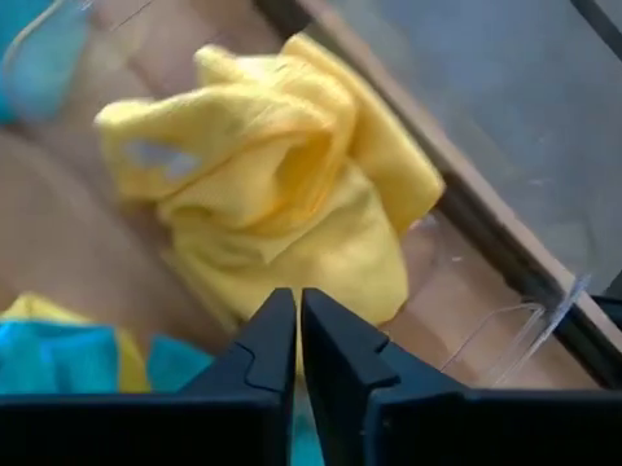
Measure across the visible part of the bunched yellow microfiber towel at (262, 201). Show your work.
True size ≈ 16.4 cm
Edge pixels: (176, 269), (385, 105)
Size in the image = √((385 - 176)² + (269 - 105)²) = 266 px
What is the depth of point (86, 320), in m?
0.262
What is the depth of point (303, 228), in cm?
24.3
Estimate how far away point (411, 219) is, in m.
0.264
